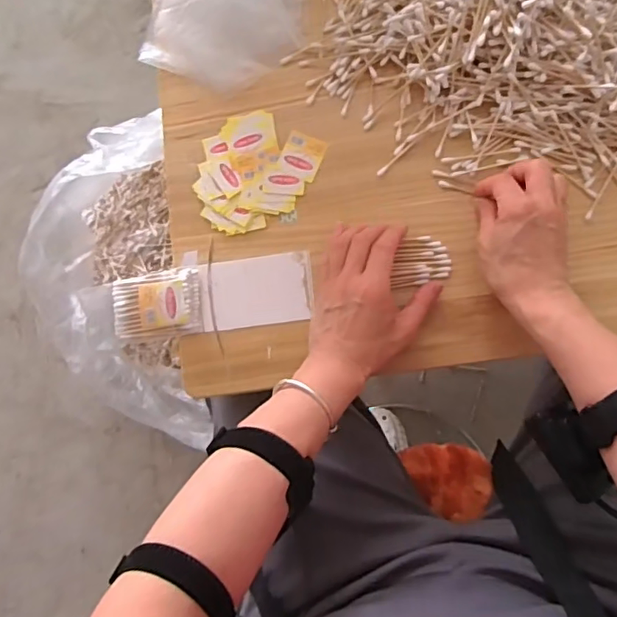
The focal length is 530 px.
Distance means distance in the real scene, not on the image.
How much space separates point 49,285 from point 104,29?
1.979ft

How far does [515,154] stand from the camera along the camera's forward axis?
1.485ft

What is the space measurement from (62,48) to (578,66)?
1069 millimetres

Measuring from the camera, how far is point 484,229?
42.7cm

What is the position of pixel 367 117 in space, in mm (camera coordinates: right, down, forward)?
(56, -177, 473)

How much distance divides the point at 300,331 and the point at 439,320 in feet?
0.41

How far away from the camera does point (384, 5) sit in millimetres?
462

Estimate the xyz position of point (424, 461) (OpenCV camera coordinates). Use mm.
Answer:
(114, 146, 519)

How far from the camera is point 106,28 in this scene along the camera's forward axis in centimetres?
110.8

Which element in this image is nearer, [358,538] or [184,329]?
[358,538]

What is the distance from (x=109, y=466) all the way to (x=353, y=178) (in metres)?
0.81

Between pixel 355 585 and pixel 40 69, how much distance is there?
116.3cm

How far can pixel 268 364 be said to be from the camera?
476mm

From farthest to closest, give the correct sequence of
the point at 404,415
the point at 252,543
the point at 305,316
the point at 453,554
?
1. the point at 404,415
2. the point at 305,316
3. the point at 453,554
4. the point at 252,543

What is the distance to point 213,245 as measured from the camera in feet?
1.59

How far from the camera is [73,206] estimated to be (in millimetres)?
869

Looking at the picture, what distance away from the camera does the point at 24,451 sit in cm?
109.5

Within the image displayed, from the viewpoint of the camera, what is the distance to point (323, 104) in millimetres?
483

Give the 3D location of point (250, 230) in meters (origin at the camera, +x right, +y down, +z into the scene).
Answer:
(-0.051, -0.073, 0.481)

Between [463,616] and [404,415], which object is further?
[404,415]

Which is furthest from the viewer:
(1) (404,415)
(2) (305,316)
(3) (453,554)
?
(1) (404,415)

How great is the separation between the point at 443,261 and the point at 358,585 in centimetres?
26.4
